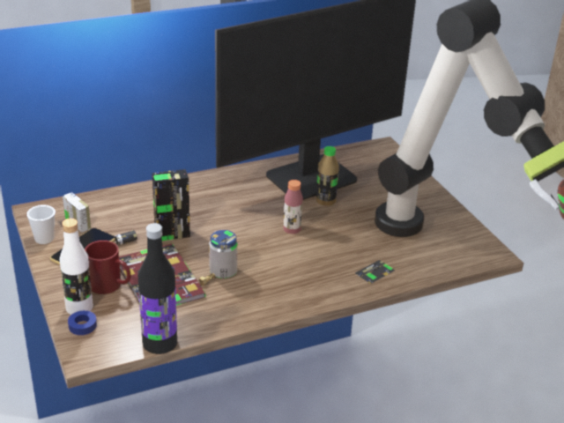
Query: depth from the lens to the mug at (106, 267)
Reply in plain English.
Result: Roughly 7 ft from the viewpoint.
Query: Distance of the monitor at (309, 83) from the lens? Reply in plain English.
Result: I'd estimate 8 ft.
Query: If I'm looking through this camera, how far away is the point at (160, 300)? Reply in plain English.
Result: Looks like 6 ft.
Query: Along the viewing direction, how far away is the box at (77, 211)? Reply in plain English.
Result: Looks like 7 ft.
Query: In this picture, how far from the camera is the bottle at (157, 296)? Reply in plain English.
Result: Depth: 6 ft.
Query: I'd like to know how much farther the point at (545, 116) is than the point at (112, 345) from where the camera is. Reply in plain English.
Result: Around 8 ft, I think.
